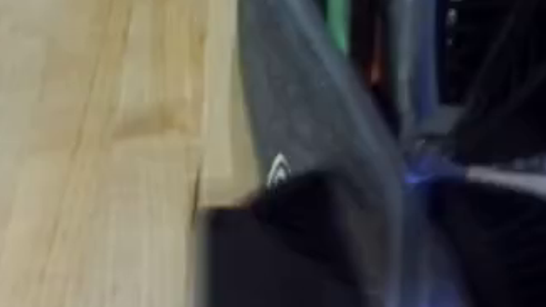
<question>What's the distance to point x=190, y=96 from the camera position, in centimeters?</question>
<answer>Roughly 32.5 centimeters.</answer>
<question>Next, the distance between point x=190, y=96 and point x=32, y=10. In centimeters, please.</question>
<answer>Roughly 12.1 centimeters.</answer>
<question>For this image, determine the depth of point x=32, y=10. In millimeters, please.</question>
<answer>Roughly 363 millimeters.</answer>
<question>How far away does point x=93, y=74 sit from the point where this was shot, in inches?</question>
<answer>Roughly 13.2 inches.</answer>
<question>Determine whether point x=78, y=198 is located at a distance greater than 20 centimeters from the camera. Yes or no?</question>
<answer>Yes.</answer>
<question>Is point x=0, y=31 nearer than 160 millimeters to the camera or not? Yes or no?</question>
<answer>No.</answer>
